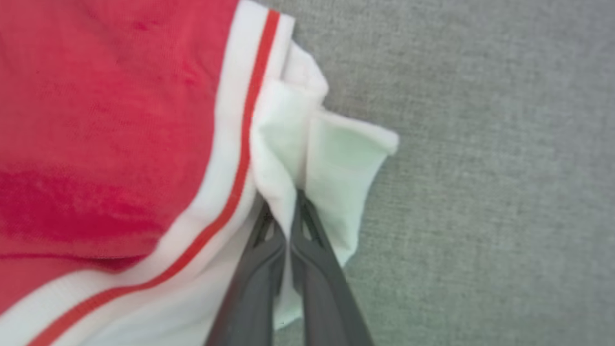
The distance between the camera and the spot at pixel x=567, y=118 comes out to 122 mm.
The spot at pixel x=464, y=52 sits 118 mm from the camera.
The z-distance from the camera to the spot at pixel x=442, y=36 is 116 mm.
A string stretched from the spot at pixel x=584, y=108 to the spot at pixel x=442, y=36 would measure 61 mm.
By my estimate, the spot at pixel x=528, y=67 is 121 mm from the camera.
